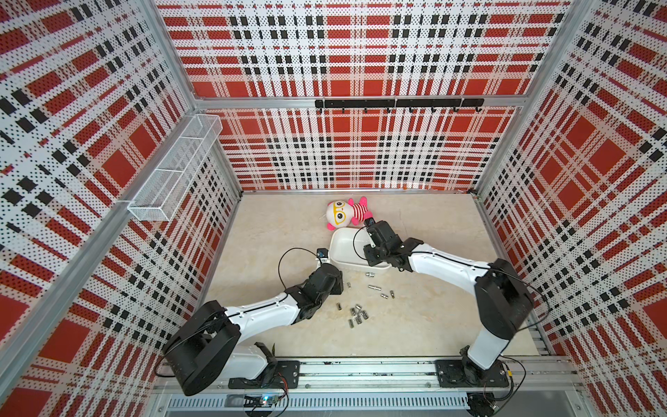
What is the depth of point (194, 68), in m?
0.84
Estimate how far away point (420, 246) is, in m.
0.64
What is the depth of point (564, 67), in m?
0.79
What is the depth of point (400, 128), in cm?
103.1
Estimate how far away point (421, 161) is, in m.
1.18
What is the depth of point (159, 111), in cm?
76.7
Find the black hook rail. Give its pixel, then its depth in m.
(343, 104), 0.896 m
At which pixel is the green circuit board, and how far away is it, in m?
(250, 400), 0.734 m
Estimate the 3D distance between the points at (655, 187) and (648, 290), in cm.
23.2
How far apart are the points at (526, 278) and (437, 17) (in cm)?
93.7
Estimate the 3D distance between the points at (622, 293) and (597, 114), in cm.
46.5
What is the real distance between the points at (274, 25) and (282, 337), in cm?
95.5
